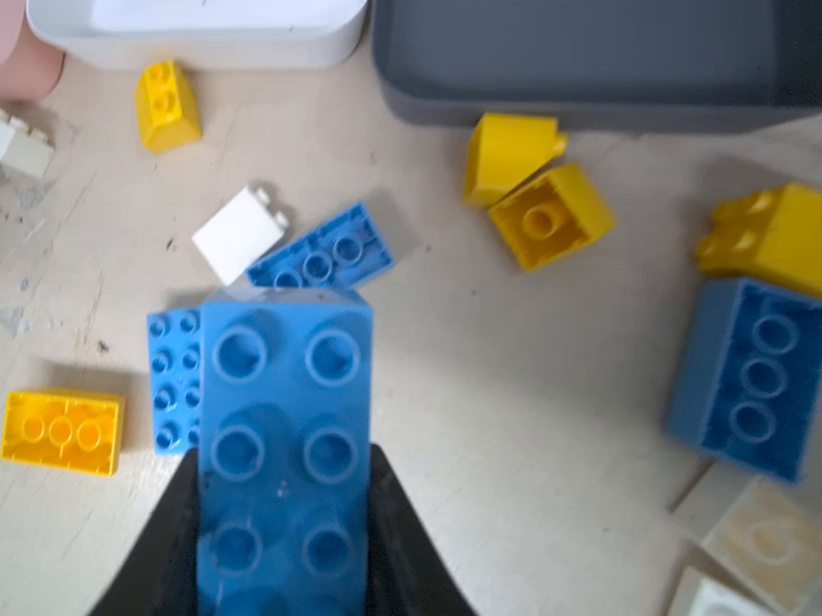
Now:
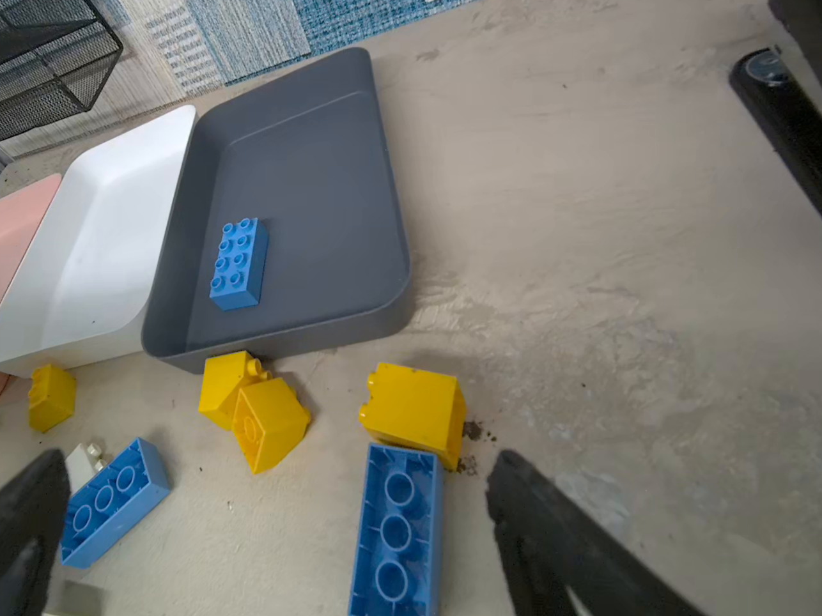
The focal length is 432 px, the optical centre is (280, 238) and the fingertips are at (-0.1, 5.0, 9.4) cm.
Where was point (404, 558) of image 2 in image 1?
[771, 404]
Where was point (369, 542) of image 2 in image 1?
[728, 382]
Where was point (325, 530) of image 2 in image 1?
[613, 343]
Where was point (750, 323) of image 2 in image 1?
out of view
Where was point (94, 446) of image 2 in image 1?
[263, 192]
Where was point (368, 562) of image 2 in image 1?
[724, 400]
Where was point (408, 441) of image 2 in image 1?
[817, 289]
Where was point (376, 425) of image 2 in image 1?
[776, 263]
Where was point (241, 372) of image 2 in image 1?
[549, 150]
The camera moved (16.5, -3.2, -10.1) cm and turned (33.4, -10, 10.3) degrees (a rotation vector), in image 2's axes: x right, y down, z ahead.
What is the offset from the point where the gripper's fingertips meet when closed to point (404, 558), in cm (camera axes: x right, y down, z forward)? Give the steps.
In image 1: (771, 404)
Lens distortion: small
Corrected for the turn = (771, 404) rotated by (-33.4, 10, -10.3) degrees = (1510, 778)
Disparity in x = 1510 - 404 = 1106 px
Pixels from centre = 1510 - 280 = 1230 px
Depth = (focal length * move right - pixels from centre * move ahead) / disparity = (432 * 16.5 - 1230 * (-10.1)) / 1106 = (7128 - (-12423)) / 1106 = 19551 / 1106 = 17.7 cm
Right of the camera: about 5.1 cm
Down from the camera: about 12.4 cm
From the fingertips = (right, down, depth) - fingertips = (5.1, 12.4, 17.7) - (-0.1, 5.0, 9.4) = (5.2, 7.4, 8.3) cm
Between the fingers? no
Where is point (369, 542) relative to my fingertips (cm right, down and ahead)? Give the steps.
In image 1: (728, 382)
Lens distortion: small
Corrected for the turn = (728, 382) rotated by (-33.4, 10, -10.3) degrees = (1330, 720)
Disparity in x = 1330 - 369 = 961 px
Pixels from centre = 1330 - 280 = 1050 px
Depth = (focal length * move right - pixels from centre * move ahead) / disparity = (432 * 16.5 - 1050 * (-10.1)) / 961 = (7128 - (-10605)) / 961 = 17733 / 961 = 18.5 cm
Right of the camera: about 3.8 cm
Down from the camera: about 12.3 cm
From the fingertips = (right, down, depth) - fingertips = (3.8, 12.3, 18.5) - (-0.1, 5.0, 9.4) = (3.9, 7.3, 9.1) cm
Between the fingers? no
